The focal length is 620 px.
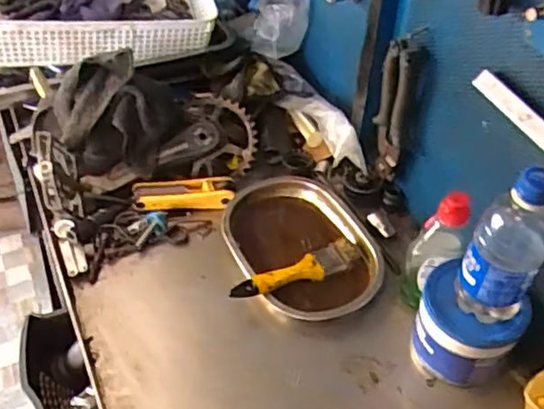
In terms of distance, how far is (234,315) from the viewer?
702 mm

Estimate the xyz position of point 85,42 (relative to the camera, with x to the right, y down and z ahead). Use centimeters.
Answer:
(-25.1, -21.8, 85.2)

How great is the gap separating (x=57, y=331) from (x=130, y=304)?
11.4 centimetres

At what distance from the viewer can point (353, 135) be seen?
0.80m

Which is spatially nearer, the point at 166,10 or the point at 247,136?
the point at 247,136

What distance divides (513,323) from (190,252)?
1.244 ft

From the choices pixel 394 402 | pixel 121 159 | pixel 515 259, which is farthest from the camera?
pixel 121 159

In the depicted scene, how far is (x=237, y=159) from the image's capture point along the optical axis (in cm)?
85.3

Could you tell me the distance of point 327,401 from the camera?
2.077 ft

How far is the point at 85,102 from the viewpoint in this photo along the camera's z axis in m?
0.81

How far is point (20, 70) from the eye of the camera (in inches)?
35.50

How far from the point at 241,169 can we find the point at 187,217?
112mm

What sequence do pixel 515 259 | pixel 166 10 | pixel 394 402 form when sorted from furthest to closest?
pixel 166 10
pixel 394 402
pixel 515 259

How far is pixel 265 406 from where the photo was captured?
2.054 ft

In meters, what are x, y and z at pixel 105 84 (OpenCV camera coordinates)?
(-0.210, -0.151, 0.796)

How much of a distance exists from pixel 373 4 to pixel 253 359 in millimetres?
436

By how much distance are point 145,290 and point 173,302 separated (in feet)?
0.12

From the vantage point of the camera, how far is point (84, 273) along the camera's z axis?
2.393 ft

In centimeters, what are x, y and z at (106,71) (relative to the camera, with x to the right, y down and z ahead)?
(-21.0, -16.8, 80.3)

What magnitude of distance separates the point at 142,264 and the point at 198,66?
0.33m

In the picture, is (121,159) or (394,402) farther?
(121,159)

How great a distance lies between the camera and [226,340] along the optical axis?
68.2 centimetres
